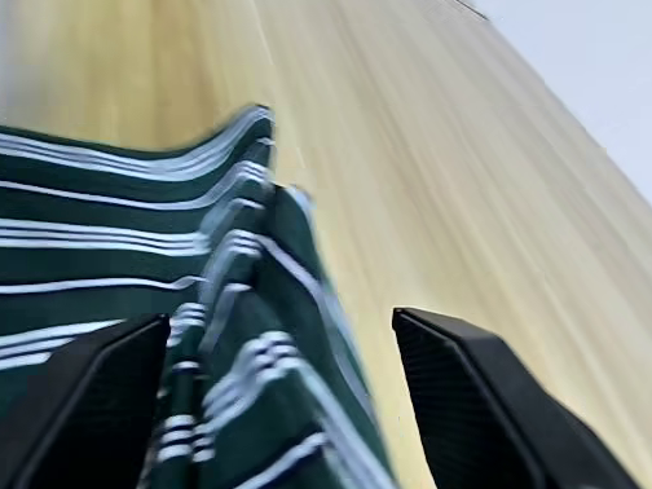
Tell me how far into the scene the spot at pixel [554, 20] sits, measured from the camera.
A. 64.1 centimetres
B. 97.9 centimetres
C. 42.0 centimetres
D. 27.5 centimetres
A
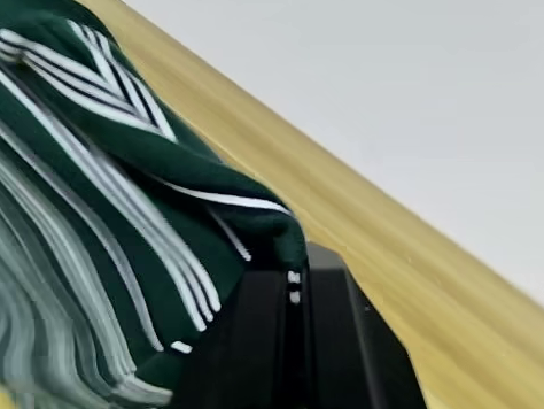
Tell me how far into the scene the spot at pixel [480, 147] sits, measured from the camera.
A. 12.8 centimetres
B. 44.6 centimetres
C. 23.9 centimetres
B
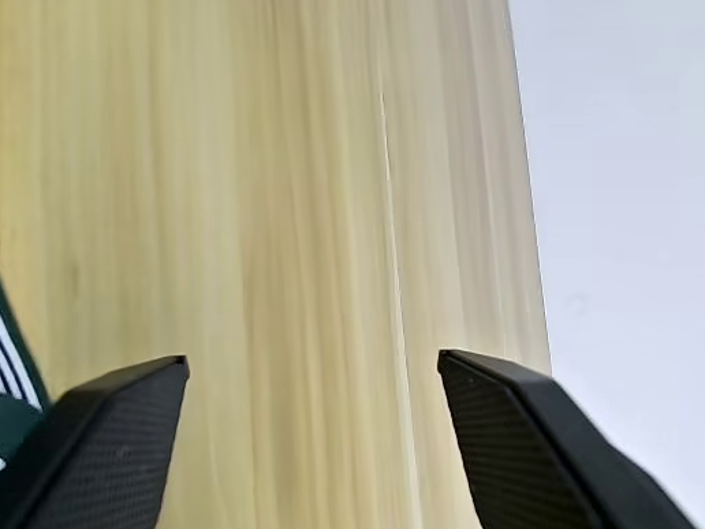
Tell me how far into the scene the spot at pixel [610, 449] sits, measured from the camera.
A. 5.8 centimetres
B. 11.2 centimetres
A
